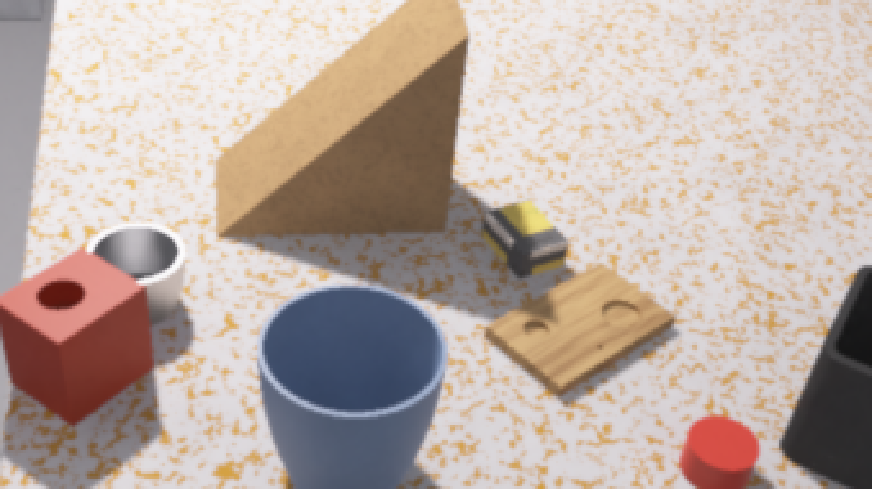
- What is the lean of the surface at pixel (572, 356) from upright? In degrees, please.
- Approximately 90 deg
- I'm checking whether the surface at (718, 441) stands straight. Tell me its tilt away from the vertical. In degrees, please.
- Approximately 90 deg
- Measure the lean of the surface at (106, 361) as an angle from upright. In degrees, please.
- Approximately 0 deg
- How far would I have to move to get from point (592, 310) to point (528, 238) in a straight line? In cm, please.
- Approximately 7 centimeters
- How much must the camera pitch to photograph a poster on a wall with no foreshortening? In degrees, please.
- Approximately 39 deg
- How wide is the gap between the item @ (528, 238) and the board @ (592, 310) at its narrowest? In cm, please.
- Approximately 2 centimeters
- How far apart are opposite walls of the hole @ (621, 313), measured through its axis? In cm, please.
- Approximately 3 centimeters
